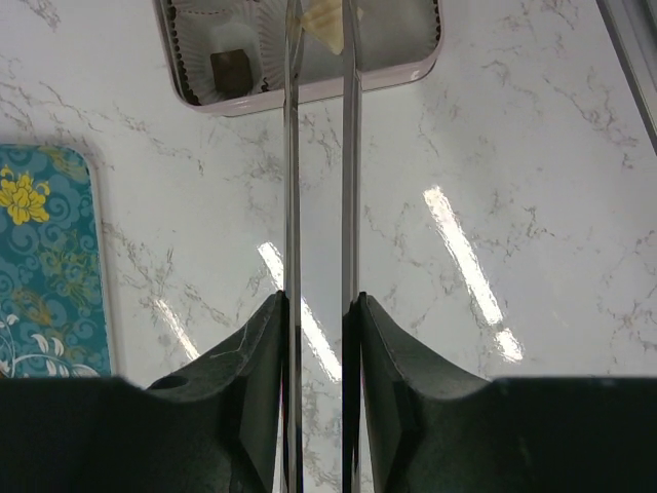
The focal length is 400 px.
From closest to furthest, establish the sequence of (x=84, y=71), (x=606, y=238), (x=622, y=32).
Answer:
(x=622, y=32) < (x=606, y=238) < (x=84, y=71)

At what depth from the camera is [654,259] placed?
11.66 inches

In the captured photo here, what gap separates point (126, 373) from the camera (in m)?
0.406

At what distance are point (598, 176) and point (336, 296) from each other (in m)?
0.220

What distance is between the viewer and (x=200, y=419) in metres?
0.048

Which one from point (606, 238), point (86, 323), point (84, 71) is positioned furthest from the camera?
point (86, 323)

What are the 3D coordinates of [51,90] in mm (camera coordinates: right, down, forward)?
(-242, -138, 350)

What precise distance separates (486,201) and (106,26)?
33.9 cm

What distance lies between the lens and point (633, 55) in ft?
0.886

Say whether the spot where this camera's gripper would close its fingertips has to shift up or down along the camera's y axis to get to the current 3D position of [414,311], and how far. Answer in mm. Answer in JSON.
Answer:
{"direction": "down", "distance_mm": 33}

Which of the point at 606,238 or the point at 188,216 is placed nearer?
the point at 606,238

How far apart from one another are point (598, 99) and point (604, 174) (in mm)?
53

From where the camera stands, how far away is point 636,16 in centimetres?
26.5

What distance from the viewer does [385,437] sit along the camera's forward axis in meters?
0.081

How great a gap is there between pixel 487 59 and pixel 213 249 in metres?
0.266

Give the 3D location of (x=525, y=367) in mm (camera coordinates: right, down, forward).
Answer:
(166, 100, 333)

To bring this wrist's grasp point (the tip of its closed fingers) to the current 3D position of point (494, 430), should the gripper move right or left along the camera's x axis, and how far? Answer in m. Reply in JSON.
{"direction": "right", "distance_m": 0.018}

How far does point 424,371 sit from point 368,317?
4.1 centimetres

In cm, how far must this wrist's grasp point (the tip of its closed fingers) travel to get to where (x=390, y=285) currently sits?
19.6

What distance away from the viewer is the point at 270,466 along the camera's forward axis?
101mm

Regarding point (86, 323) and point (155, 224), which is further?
point (86, 323)

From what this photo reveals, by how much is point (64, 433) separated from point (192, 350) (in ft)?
1.248

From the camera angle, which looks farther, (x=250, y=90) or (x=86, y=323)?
(x=86, y=323)

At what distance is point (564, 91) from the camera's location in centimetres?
28.1

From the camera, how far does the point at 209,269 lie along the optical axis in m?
0.363

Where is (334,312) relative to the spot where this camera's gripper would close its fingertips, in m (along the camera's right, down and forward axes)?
(0.008, 0.036, 0.202)

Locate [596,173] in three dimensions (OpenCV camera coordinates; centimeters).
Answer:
(19.7, -5.4, 29.0)
